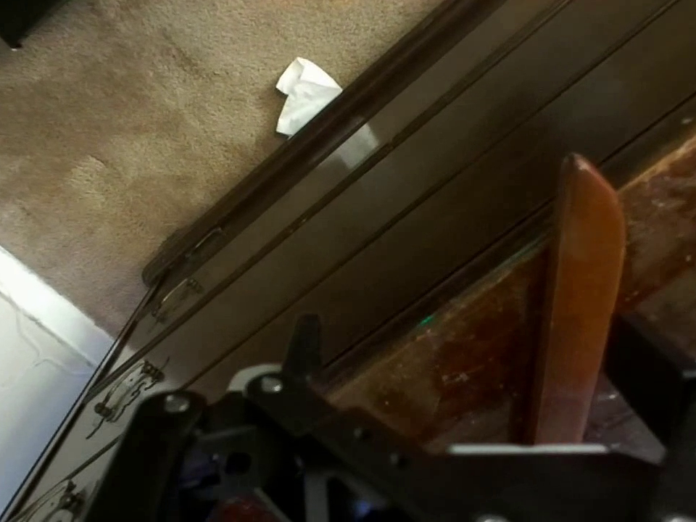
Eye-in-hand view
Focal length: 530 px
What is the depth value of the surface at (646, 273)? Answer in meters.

around 0.183 m

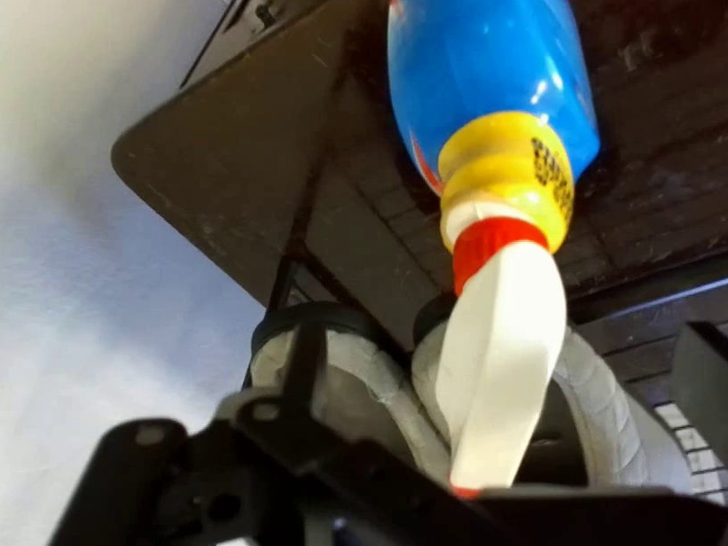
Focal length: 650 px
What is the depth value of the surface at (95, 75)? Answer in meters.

around 0.814 m

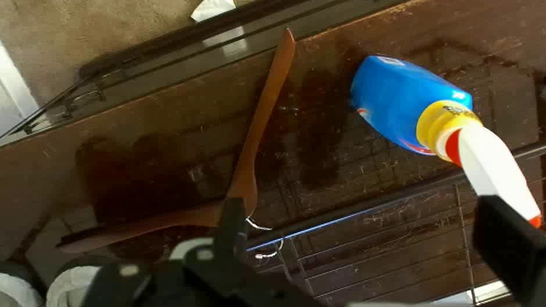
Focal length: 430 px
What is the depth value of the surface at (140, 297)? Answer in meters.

around 0.099 m

